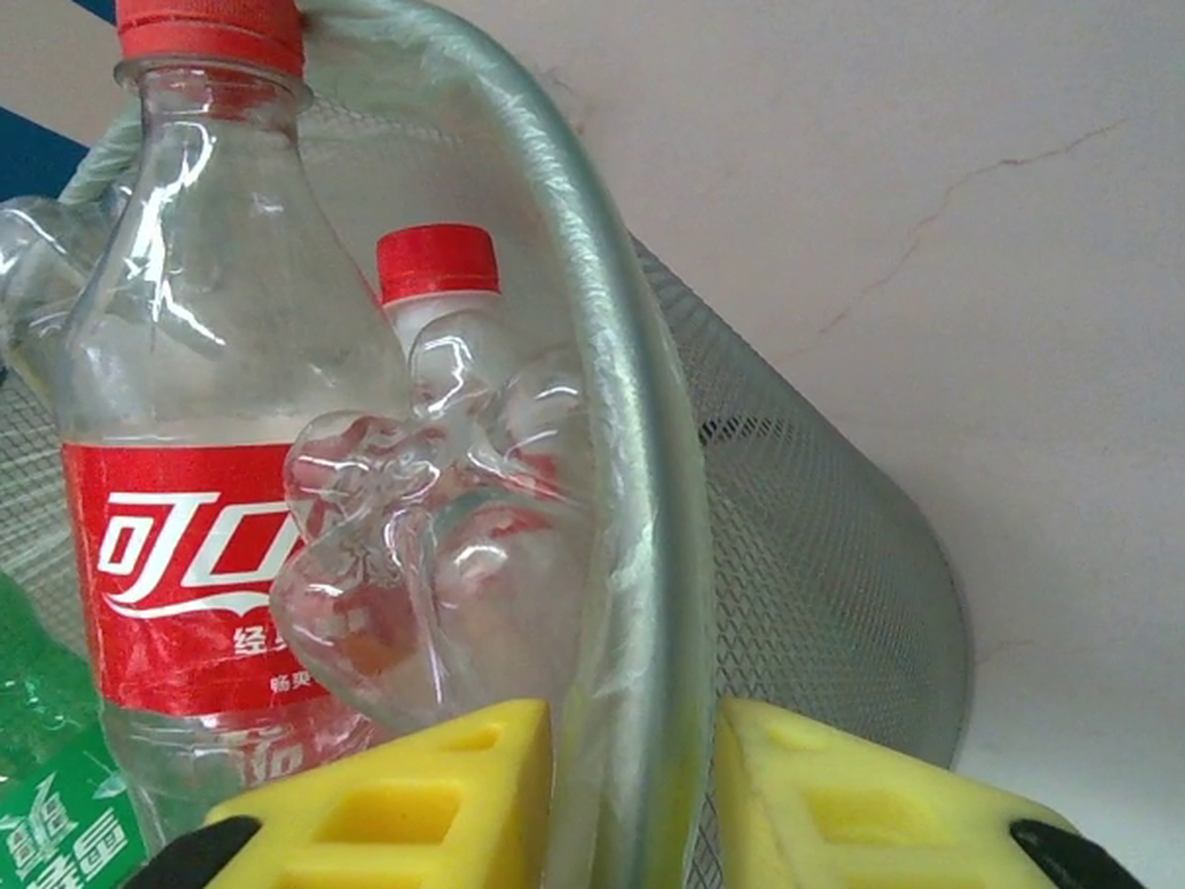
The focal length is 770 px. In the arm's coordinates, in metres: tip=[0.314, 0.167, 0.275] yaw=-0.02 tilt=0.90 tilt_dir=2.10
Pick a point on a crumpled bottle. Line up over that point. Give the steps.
Crumpled bottle: at (442, 540)
Where the gripper would land: (635, 736)
Offset right in the picture ≈ -0.054 m
Offset up in the picture ≈ 0.032 m
Picture right, in the arm's axes = (cos(yaw), sin(yaw)) = (cos(-0.02), sin(-0.02)) = (1.000, -0.020)
Picture up, in the arm's axes = (-sin(yaw), cos(yaw)) = (0.020, 1.000)
Move = offset right * picture right + offset up * picture up = -0.054 * (1.000, -0.020) + 0.032 * (0.020, 1.000) = (-0.053, 0.033) m
Goal = tip + move = (0.314, 0.167) + (-0.053, 0.033) = (0.261, 0.200) m
Distance to move = sqrt((-0.053)^2 + 0.033^2) = 0.062 m
Already lined up (within 0.02 m)? 0.062 >= 0.02, so no
